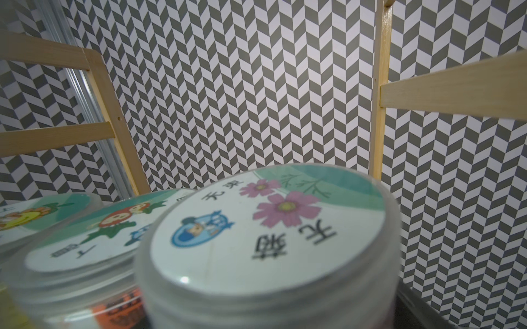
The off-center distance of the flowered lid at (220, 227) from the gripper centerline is 0.022 m to the left.
